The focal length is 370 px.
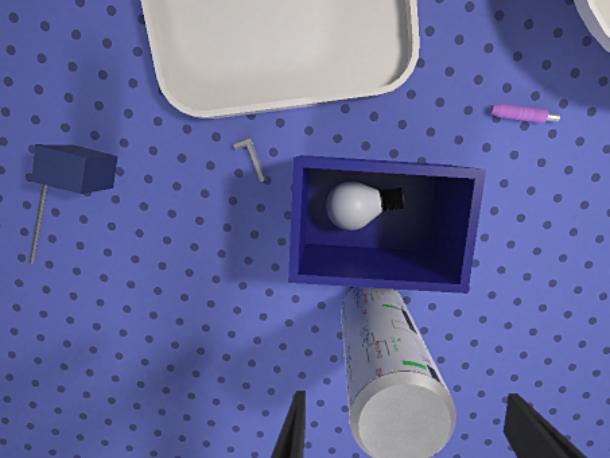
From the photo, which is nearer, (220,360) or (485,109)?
(485,109)

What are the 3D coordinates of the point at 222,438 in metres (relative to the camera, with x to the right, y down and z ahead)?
(-0.072, 0.191, 0.344)

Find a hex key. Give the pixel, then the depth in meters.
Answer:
[252,155], 0.283 meters

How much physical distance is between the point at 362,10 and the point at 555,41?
14.3 centimetres

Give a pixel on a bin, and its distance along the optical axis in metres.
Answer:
(393, 239), 0.291 metres

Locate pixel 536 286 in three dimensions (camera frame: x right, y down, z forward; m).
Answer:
(0.195, 0.048, 0.294)

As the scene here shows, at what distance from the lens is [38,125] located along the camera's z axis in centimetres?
29.5

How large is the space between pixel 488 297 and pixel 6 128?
404 millimetres

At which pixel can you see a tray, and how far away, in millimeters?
(276, 2), 261 millimeters

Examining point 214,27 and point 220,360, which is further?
point 220,360

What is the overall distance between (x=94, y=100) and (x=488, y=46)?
295 mm

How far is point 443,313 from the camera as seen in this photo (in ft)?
0.999

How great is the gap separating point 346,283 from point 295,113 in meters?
0.137

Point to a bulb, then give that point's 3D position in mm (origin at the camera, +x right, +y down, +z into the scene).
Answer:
[360, 204], at (40, -17, 252)

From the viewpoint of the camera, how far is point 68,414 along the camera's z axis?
348 millimetres

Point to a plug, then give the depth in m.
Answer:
(523, 113), 0.258 m

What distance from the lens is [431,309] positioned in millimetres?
304

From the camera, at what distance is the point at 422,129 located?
0.902 feet

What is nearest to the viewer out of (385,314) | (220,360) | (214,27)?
(385,314)

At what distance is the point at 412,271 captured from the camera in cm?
23.8

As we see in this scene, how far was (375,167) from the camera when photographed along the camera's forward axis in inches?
8.13

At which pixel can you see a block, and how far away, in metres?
(73, 169), 0.259 metres

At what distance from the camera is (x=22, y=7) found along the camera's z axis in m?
0.277
